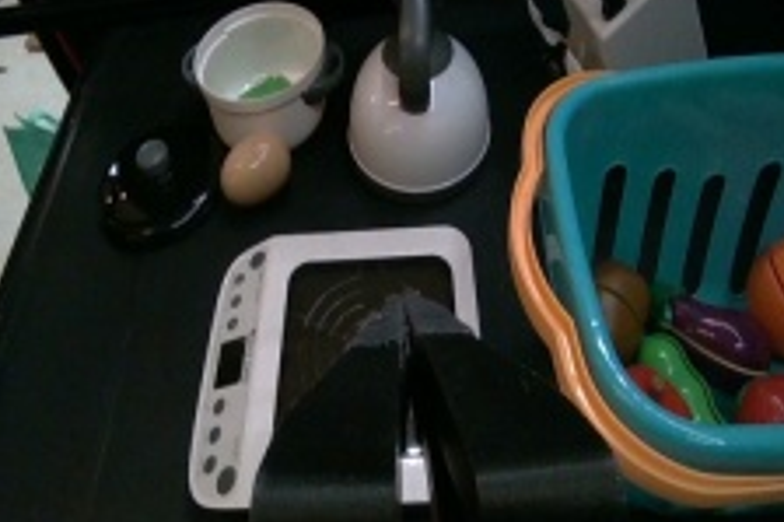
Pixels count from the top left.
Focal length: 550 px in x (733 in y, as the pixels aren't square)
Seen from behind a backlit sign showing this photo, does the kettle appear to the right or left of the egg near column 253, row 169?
Left.
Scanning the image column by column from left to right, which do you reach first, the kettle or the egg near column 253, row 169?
The egg.
